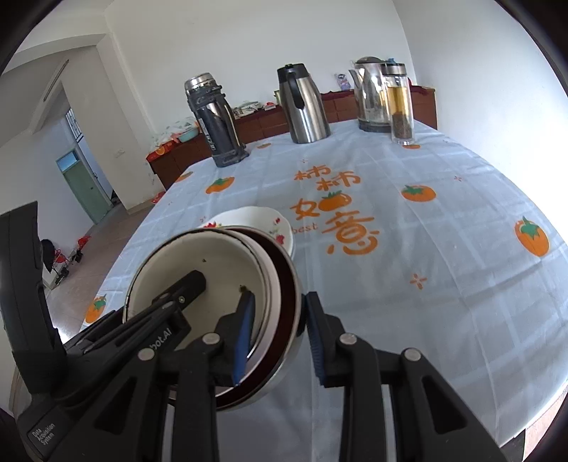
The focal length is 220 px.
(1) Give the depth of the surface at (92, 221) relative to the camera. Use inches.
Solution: 169.9in
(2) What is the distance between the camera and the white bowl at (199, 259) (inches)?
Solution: 6.2in
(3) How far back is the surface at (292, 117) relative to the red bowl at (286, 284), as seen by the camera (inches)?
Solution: 18.7in
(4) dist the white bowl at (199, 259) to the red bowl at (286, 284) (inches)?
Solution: 3.0in
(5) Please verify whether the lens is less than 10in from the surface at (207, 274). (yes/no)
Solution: yes
